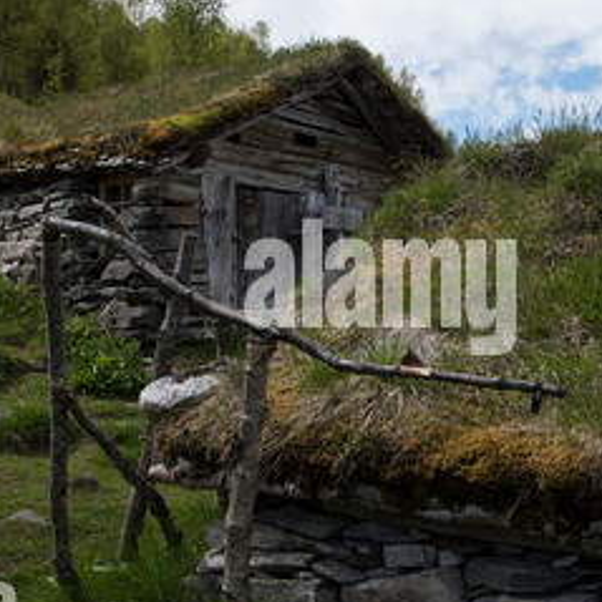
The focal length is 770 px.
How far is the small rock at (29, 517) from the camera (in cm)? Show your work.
Edges: (6, 516), (46, 523)
Physical span ≈ 28.0 cm
Span in pixels = √((46 − 6)² + (523 − 516)²) = 41 px
Depth = focal length × physical span / span in pixels = 770 × 28.0 / 41 = 525.9 cm
